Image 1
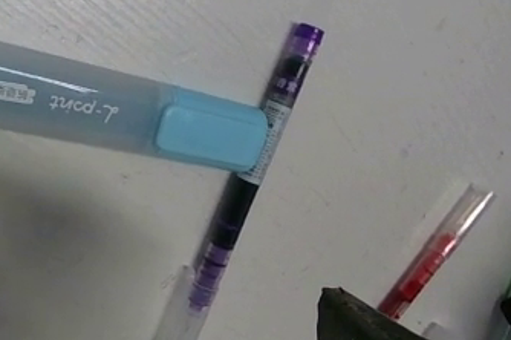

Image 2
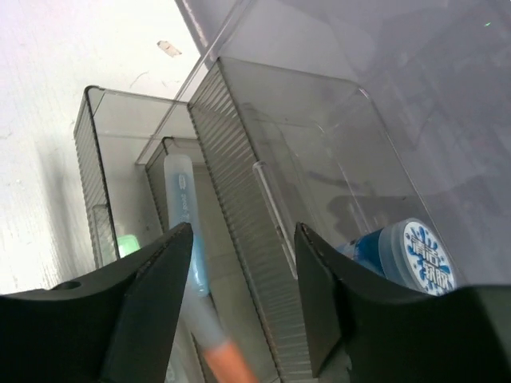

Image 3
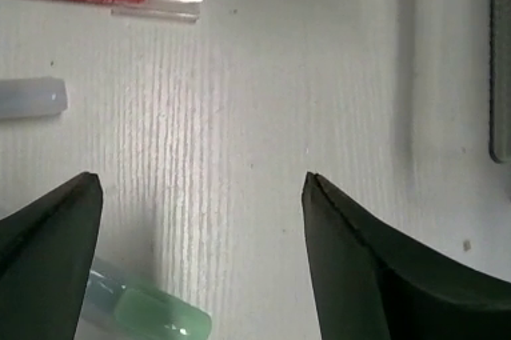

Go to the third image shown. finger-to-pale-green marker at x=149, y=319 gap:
11.1 centimetres.
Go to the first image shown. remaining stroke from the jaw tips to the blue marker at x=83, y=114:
5.4 centimetres.
